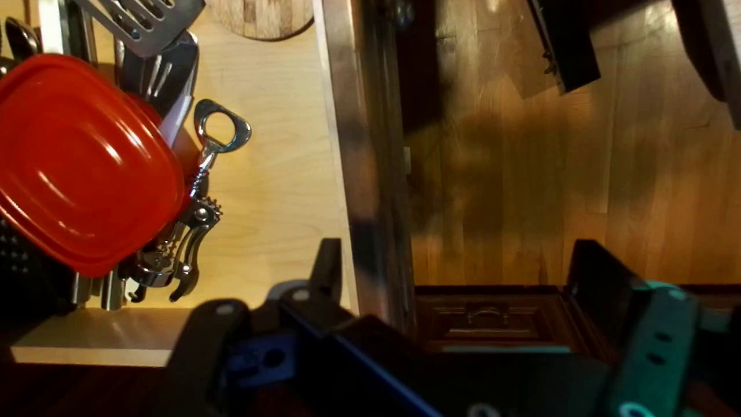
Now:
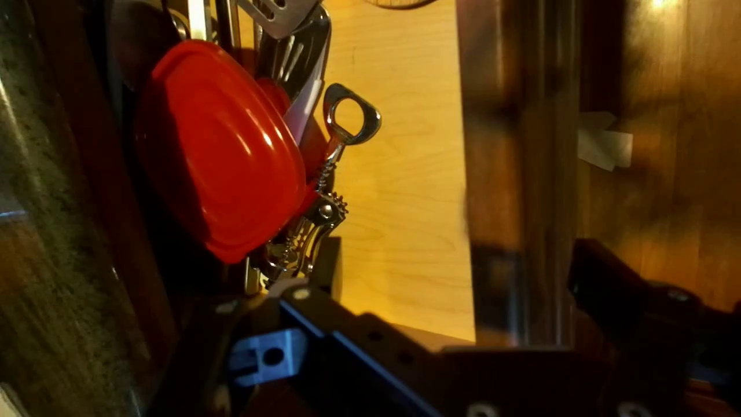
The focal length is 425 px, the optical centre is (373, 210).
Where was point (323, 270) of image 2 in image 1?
on the gripper
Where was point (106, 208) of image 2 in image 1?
out of view
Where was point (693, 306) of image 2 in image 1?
on the gripper
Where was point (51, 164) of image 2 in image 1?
out of view
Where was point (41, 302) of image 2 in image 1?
out of view
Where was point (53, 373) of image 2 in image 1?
out of view
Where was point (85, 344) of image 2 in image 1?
out of view
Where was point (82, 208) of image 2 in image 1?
out of view
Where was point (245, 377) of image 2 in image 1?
on the gripper
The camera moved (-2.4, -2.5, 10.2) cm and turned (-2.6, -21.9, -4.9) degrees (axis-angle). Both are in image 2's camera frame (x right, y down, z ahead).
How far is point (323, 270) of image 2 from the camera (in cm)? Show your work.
Match in image 1: it moves with the camera, so can't triangulate
Depth by eye ≈ 13.2 cm
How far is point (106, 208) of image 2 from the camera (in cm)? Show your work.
Match in image 1: out of view, so can't triangulate
Depth by eye ≈ 29.4 cm
